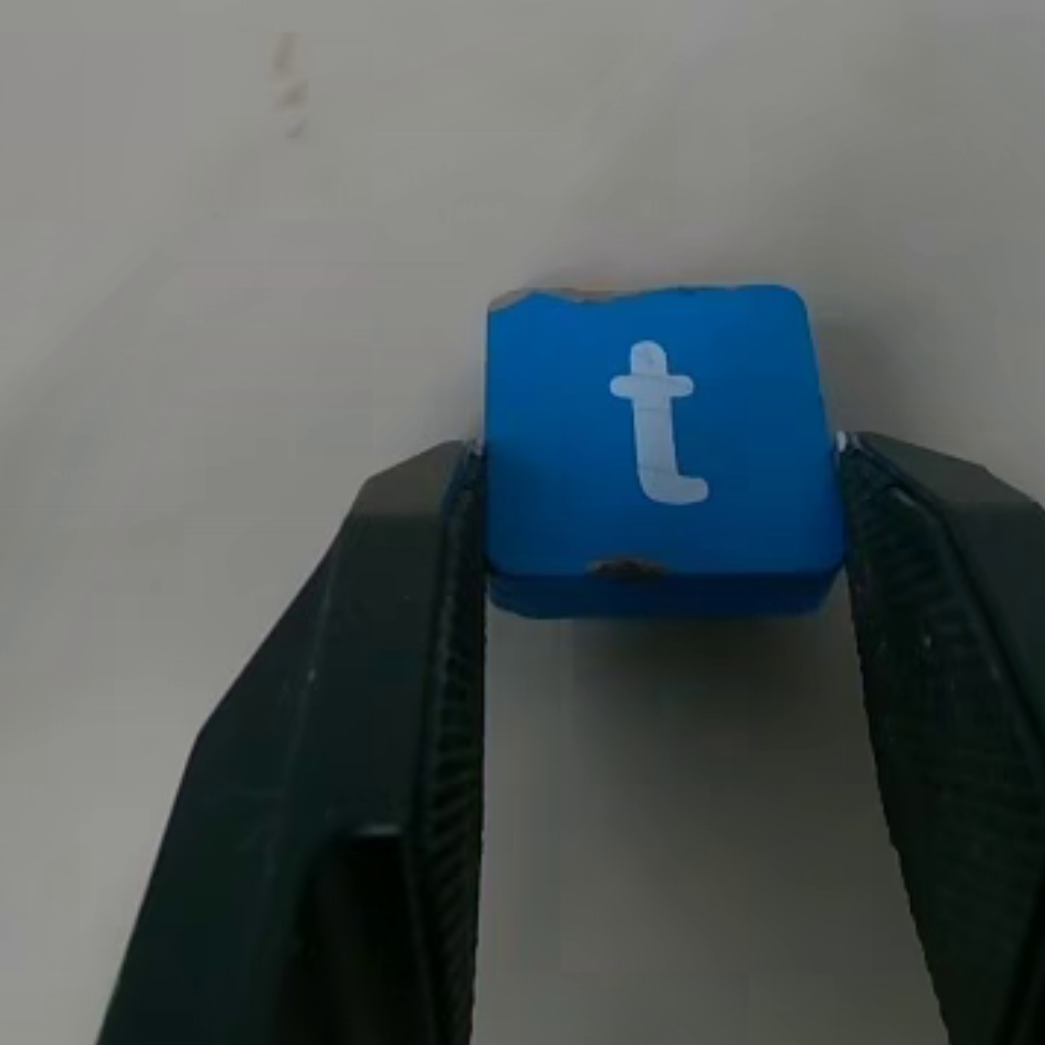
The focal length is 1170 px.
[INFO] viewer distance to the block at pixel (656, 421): 10 cm
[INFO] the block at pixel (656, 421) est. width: 3 cm
